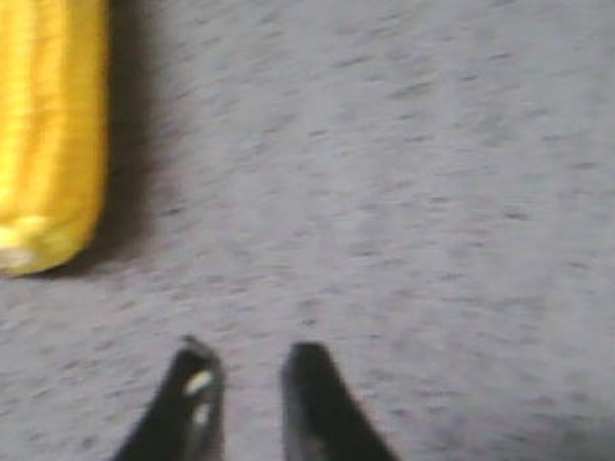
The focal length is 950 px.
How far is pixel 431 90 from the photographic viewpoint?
28.1cm

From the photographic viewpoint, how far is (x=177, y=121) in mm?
283

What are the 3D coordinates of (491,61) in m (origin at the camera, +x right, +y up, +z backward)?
(0.054, 0.050, -0.283)

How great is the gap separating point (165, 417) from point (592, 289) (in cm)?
17.4

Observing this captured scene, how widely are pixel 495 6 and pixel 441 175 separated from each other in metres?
0.061

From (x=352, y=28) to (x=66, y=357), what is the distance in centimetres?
13.1

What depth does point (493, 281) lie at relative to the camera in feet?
0.832

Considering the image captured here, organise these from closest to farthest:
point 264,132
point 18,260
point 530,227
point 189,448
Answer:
1. point 189,448
2. point 18,260
3. point 530,227
4. point 264,132

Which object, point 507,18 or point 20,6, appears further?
point 507,18

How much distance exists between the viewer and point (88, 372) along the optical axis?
0.826ft

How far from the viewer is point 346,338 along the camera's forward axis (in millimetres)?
250

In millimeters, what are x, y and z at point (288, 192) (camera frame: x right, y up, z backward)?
(-6, 11, -270)

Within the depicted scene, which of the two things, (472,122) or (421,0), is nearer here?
(472,122)

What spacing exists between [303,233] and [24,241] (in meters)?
0.076

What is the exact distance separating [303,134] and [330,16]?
0.144 feet

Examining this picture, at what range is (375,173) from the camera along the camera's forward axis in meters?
0.270

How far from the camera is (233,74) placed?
28.9cm

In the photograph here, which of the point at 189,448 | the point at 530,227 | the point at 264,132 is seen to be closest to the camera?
the point at 189,448

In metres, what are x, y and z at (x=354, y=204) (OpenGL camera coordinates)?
(0.013, 0.007, -0.267)

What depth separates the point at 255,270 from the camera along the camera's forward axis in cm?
26.0

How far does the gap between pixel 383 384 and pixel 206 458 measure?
145 millimetres

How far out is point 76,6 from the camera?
259 millimetres

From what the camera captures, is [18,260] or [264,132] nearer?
[18,260]
